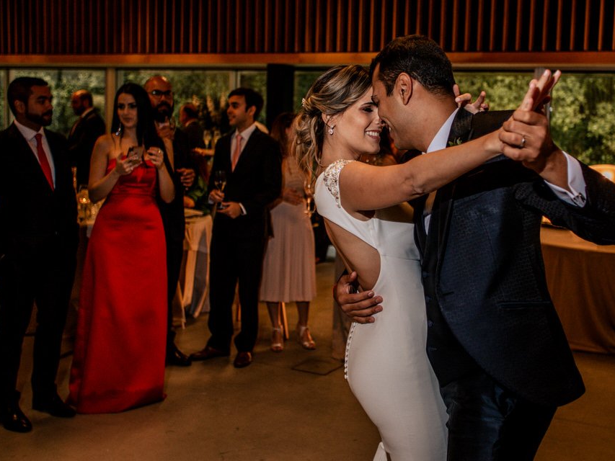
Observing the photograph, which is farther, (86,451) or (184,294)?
(184,294)

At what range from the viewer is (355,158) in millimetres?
2262

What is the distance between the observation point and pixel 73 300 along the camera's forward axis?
5.35 metres

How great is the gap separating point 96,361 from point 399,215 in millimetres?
2414

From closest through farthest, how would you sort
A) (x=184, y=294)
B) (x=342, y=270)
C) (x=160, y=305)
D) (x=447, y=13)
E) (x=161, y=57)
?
(x=160, y=305), (x=342, y=270), (x=184, y=294), (x=447, y=13), (x=161, y=57)

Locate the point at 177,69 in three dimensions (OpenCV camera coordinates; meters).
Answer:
(-1.53, -1.90, 8.74)

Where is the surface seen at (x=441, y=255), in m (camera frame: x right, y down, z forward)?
(0.30, 0.06, 1.64)

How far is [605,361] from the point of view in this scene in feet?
16.1

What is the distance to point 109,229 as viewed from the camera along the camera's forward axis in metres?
3.96

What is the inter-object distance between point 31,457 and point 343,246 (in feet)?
6.75

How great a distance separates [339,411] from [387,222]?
217 cm

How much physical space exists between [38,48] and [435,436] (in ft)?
28.0

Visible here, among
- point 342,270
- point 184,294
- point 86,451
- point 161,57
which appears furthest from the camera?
point 161,57

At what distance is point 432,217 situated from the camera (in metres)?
1.72

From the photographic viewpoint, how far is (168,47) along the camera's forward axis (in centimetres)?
847

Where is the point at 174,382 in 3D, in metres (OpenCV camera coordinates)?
(-0.78, 0.90, 4.38)

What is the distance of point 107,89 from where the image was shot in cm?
902

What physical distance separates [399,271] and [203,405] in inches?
91.1

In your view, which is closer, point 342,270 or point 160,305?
point 160,305

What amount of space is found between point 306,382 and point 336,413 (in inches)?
21.1

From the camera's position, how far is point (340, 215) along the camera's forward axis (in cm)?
198

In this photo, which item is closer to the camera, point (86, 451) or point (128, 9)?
point (86, 451)

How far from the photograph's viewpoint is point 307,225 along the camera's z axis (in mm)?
5313
